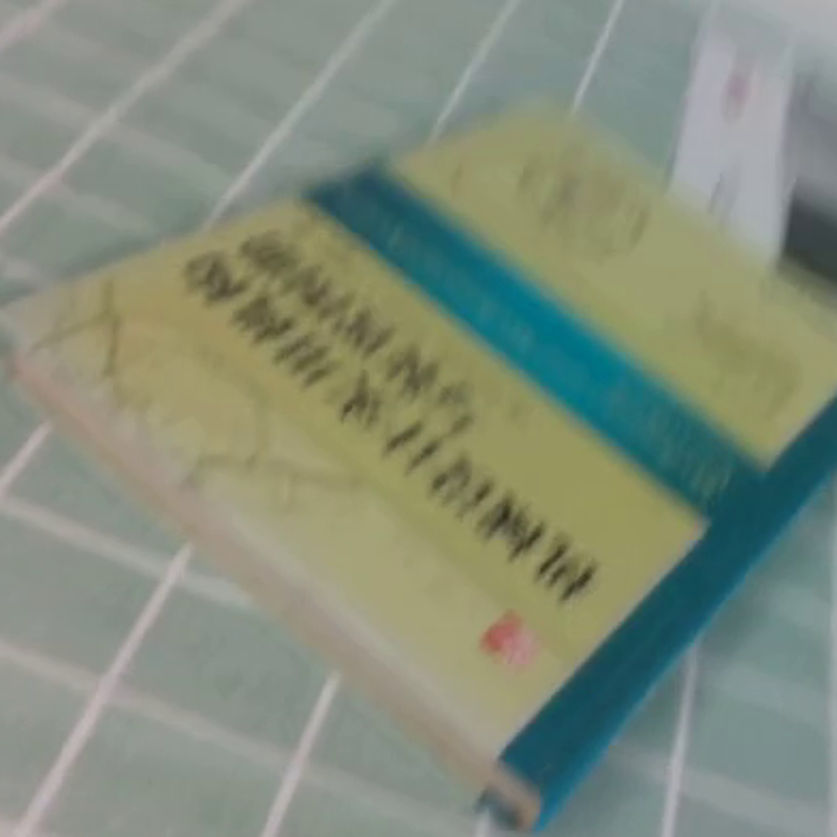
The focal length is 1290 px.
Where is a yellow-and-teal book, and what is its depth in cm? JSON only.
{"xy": [472, 398], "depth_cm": 39.3}
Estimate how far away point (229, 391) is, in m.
0.357
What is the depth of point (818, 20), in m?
0.752
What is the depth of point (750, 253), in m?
0.517
